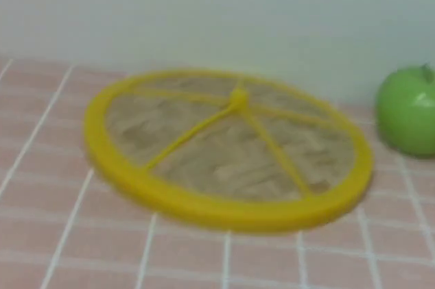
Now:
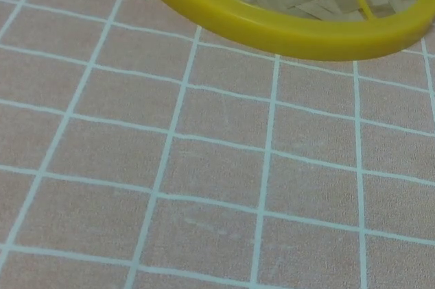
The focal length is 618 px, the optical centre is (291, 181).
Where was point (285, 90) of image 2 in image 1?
[236, 267]
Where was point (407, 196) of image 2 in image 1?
out of view
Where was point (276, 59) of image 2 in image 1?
[227, 236]
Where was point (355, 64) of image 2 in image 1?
[299, 234]
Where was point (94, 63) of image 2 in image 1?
[57, 260]
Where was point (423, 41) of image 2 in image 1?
[359, 207]
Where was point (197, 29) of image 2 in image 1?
[152, 216]
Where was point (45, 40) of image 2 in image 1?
[11, 243]
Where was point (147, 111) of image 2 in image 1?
out of view
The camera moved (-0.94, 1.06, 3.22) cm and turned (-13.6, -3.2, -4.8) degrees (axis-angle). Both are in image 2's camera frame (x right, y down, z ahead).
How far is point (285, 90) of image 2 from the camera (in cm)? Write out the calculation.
Same point in image 1: (236, 267)
Lens distortion: small
Without the rotation = (236, 267) rotated by (13.6, 3.2, 4.8) degrees = (270, 116)
Shift in y = 116 - 90 = 26 px
Pixels from centre = 116 - 181 = -65 px
Depth = (focal length × move down - pixels from centre × move ahead) / shift = (618 × 1.06 - (-65) × 3.22) / 26 = (655.08 - (-209.3)) / 26 = 864.38 / 26 = 33.2 cm
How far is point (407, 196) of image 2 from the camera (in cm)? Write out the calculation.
Same point in image 1: out of view, so can't triangulate
Depth by eye ≈ 29.6 cm
